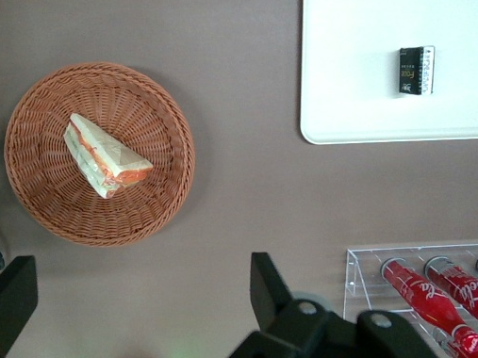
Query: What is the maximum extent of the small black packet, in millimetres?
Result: 72mm
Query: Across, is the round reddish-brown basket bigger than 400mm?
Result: no
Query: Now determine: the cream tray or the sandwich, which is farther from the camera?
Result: the cream tray
